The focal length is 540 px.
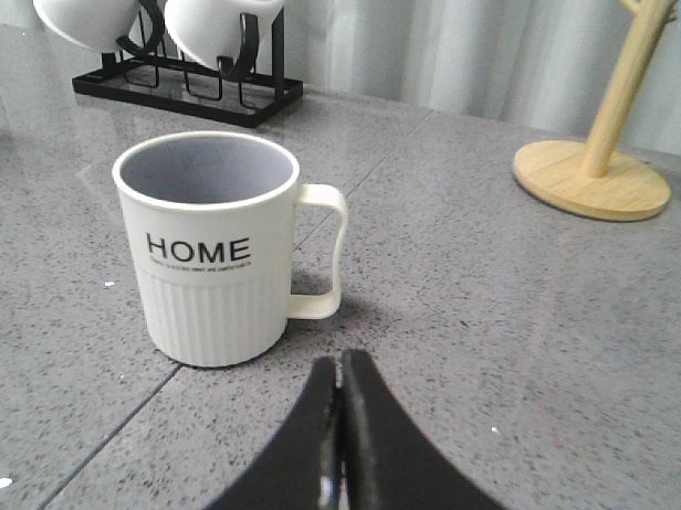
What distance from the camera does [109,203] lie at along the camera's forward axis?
0.403 m

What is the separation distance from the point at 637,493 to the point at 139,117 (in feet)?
1.675

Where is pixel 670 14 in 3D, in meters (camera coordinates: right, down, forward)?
(0.231, -0.169, 0.385)

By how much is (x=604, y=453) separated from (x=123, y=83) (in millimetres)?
595

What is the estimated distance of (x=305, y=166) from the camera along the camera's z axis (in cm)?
48.1

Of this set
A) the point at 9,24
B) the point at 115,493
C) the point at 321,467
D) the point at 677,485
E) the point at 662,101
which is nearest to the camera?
the point at 321,467

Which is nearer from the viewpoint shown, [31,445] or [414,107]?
[31,445]

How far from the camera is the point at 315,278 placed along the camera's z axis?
34.1 cm

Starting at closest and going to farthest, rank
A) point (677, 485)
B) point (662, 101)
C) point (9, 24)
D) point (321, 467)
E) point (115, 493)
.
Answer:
point (321, 467) < point (115, 493) < point (677, 485) < point (662, 101) < point (9, 24)

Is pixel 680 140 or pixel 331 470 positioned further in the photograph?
pixel 680 140

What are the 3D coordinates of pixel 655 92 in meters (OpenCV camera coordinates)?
(0.336, -0.175, 0.589)

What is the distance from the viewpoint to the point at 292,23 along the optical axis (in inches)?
26.51

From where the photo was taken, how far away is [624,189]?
0.455 m

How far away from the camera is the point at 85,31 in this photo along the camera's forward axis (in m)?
0.531

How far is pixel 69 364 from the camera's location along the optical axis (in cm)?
27.0

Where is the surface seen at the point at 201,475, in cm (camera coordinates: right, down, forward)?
(-5.7, 9.0, 22.6)

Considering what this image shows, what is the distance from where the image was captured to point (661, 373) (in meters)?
0.294

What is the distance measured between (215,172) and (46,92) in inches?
16.63

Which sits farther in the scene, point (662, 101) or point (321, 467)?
point (662, 101)

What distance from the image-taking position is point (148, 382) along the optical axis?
0.866 feet

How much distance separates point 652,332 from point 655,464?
0.099 metres

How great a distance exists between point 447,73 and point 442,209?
27.4cm

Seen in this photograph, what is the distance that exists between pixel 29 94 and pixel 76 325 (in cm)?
40.1
